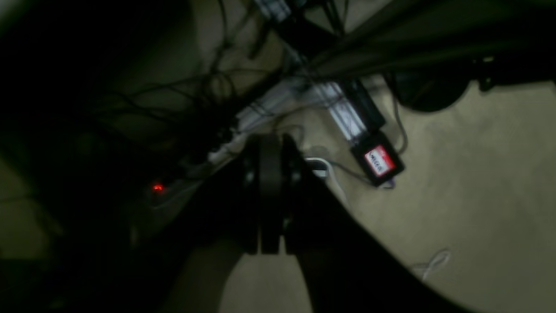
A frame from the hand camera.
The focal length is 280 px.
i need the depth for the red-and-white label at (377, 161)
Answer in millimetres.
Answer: The distance between the lens and the red-and-white label at (377, 161) is 739 millimetres.
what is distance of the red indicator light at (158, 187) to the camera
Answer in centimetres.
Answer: From the viewpoint of this photo, the red indicator light at (158, 187) is 79.8 centimetres away.
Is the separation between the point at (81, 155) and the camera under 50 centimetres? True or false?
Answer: False
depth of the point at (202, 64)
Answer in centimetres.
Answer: The point at (202, 64) sits 73.3 centimetres from the camera.
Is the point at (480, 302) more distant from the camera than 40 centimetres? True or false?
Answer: True
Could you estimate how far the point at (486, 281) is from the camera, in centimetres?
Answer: The camera sees the point at (486, 281) at a depth of 94.6 centimetres.
